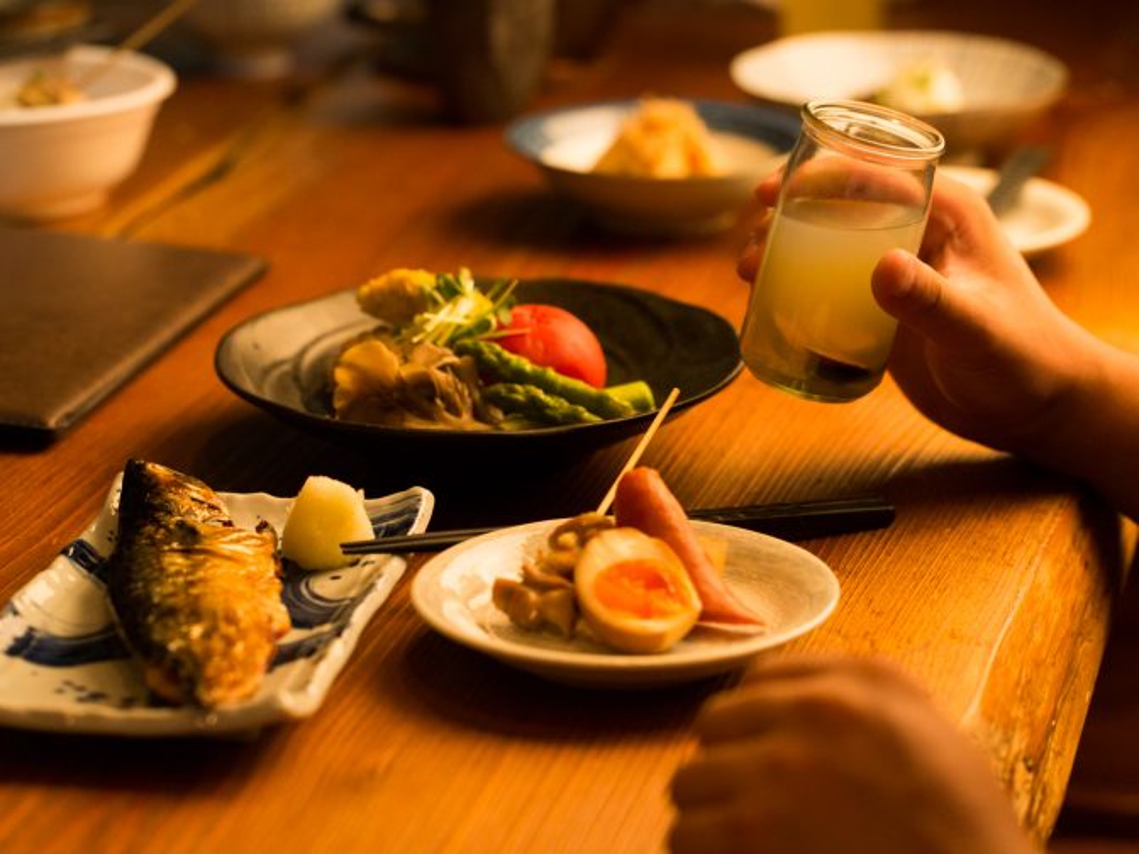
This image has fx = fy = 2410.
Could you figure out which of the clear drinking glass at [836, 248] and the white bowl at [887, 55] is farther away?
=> The white bowl
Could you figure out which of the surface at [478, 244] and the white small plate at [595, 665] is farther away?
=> The surface at [478, 244]
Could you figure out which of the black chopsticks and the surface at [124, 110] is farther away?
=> The surface at [124, 110]
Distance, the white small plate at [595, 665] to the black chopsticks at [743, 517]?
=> 5.2 inches
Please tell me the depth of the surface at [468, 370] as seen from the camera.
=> 36.0 inches
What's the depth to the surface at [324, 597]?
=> 31.8 inches
